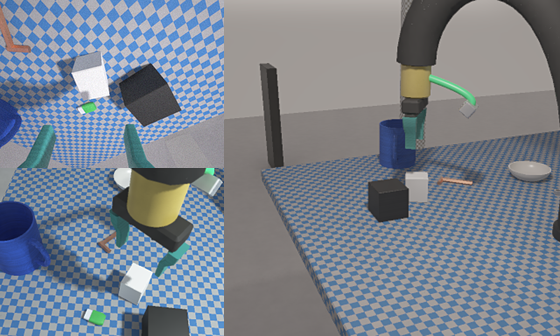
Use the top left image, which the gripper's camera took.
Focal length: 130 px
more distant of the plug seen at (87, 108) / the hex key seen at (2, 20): the plug
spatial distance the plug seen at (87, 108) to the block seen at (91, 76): 10.4 cm
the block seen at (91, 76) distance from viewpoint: 15.5 cm
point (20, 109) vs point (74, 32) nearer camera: point (74, 32)
